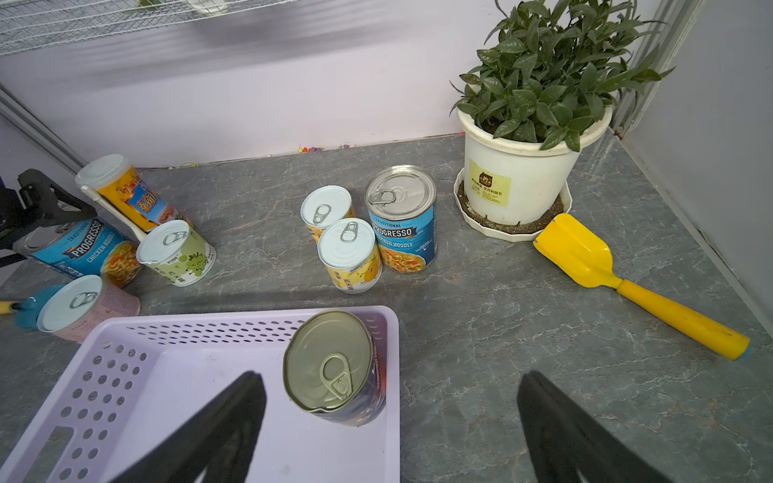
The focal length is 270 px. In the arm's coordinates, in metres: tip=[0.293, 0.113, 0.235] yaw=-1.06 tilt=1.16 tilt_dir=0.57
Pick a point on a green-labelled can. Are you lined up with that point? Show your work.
Green-labelled can: at (175, 252)
Spot straight below the gripper: (421, 445)
Offset right in the picture ≈ -0.327 m
Offset up in the picture ≈ 0.200 m
Picture right, in the arm's axes = (cos(yaw), sin(yaw)) = (cos(-1.06), sin(-1.06)) = (0.489, -0.872)
Picture up, in the arm's axes = (-sin(yaw), cos(yaw)) = (0.872, 0.489)
Move = offset right × picture right + offset up × picture up = -0.327 × (0.489, -0.872) + 0.200 × (0.872, 0.489) = (0.014, 0.383) m
Goal = tip + move = (0.293, 0.113) + (0.014, 0.383) = (0.307, 0.496) m
Distance to move = √(0.014² + 0.383²) = 0.383 m
Lined up (within 0.02 m)? 0.383 ≥ 0.02, so no
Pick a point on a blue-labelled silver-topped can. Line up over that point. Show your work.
Blue-labelled silver-topped can: at (334, 371)
Spot straight below the gripper: (421, 445)
Offset right in the picture ≈ -0.059 m
Offset up in the picture ≈ 0.036 m
Picture right, in the arm's axes = (cos(yaw), sin(yaw)) = (cos(-1.06), sin(-1.06)) = (0.489, -0.872)
Picture up, in the arm's axes = (-sin(yaw), cos(yaw)) = (0.872, 0.489)
Move = offset right × picture right + offset up × picture up = -0.059 × (0.489, -0.872) + 0.036 × (0.872, 0.489) = (0.003, 0.069) m
Goal = tip + move = (0.293, 0.113) + (0.003, 0.069) = (0.296, 0.182) m
Distance to move = √(0.003² + 0.069²) = 0.069 m
Already lined up (within 0.02 m)? 0.069 ≥ 0.02, so no
